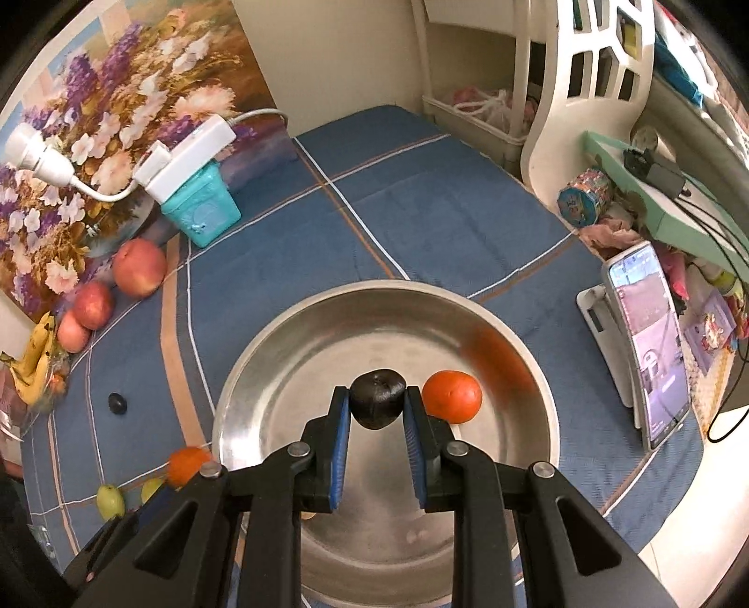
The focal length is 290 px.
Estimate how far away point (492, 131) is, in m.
0.321
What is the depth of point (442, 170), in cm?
29.9
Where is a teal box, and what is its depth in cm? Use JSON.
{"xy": [204, 207], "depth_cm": 27.2}
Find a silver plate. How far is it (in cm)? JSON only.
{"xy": [378, 552], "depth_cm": 15.5}
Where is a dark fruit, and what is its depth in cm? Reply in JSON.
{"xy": [375, 393], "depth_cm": 11.1}
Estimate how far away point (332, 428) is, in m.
0.088
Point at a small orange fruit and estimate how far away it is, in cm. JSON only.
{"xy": [451, 395], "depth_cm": 16.3}
